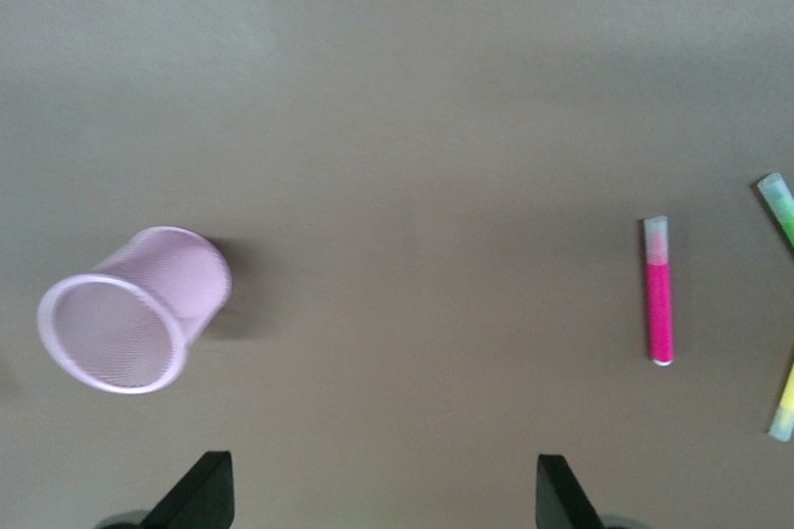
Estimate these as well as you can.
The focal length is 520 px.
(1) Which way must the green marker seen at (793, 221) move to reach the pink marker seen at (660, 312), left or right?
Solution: left
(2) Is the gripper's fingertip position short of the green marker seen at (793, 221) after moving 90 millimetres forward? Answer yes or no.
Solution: yes
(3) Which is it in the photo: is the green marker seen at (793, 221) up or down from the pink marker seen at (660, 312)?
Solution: up
